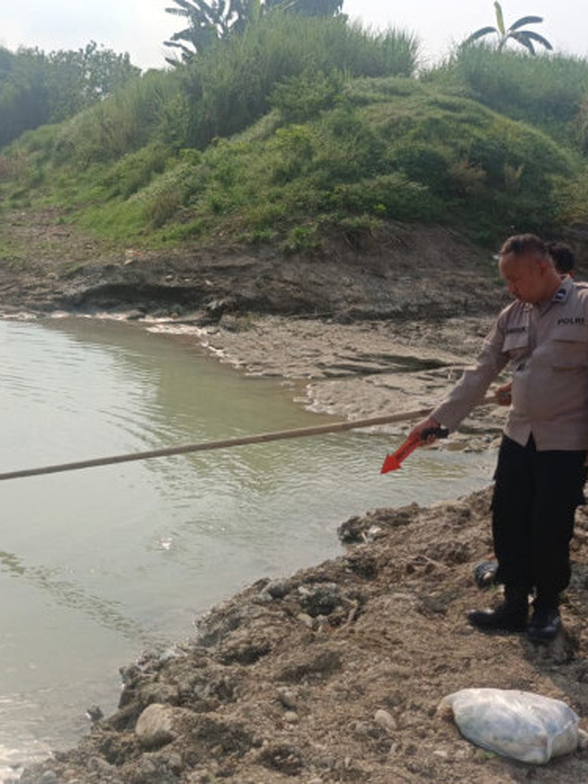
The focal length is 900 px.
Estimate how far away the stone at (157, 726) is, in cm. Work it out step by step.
Edges: (154, 702), (154, 748)
Real size ≈ 14.9 cm
Size in pixels = 748 - 702 = 46 px
Distance = focal length · real size / size in pixels = 900 · 14.9 / 46 = 291.5 cm
